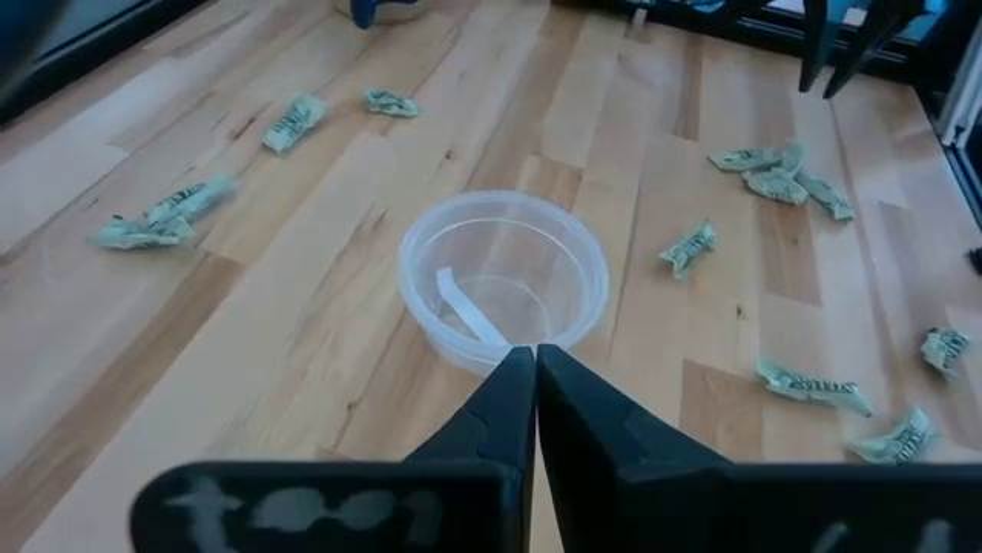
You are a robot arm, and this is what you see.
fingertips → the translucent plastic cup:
206 millimeters
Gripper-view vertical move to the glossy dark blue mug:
Up
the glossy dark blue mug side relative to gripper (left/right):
Left
